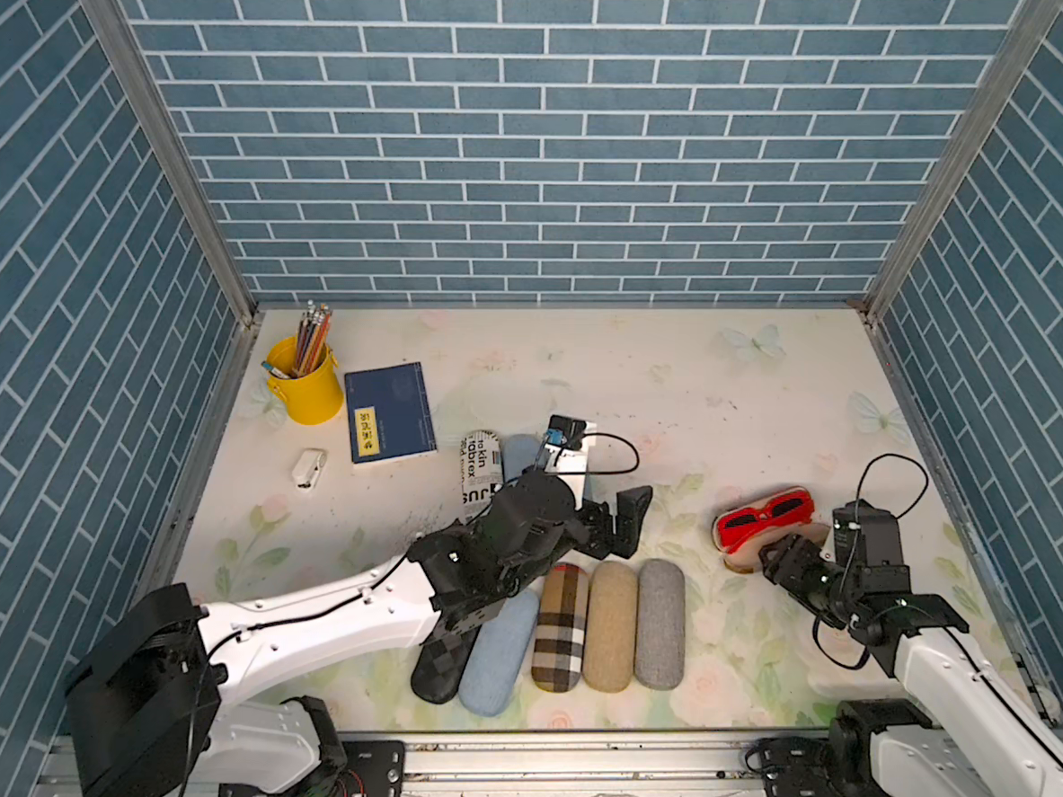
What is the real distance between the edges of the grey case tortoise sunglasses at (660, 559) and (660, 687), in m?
0.16
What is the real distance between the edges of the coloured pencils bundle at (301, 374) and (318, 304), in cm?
11.8
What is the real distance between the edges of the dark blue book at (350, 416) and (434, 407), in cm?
13.3
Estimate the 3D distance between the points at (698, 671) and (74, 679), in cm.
66.3
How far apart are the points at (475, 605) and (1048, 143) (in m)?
0.92
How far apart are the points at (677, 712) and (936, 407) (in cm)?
67.7
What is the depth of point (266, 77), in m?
0.93
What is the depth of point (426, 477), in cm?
101.3
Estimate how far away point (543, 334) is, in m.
1.20
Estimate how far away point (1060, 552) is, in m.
0.84
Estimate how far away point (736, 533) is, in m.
0.91
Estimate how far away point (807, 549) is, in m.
0.79
